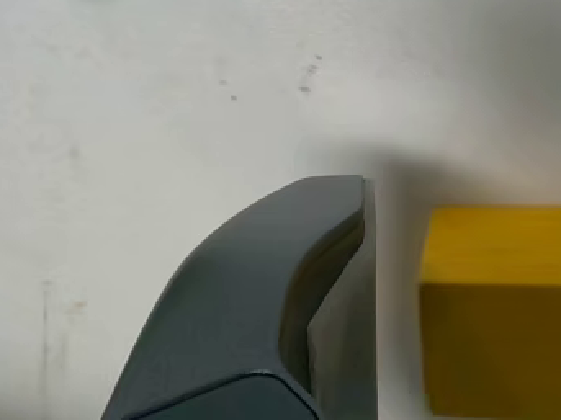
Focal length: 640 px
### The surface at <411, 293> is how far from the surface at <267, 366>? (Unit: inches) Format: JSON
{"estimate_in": 4.7}

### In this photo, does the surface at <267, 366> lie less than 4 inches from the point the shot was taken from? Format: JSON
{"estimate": true}

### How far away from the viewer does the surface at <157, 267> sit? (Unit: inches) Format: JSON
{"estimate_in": 8.2}

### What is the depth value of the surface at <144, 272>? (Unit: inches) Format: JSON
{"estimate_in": 8.3}

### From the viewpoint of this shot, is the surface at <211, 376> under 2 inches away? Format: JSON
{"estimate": false}

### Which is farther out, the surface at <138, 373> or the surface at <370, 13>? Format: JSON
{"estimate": "surface at <370, 13>"}

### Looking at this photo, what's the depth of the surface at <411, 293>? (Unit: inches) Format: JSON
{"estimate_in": 7.3}

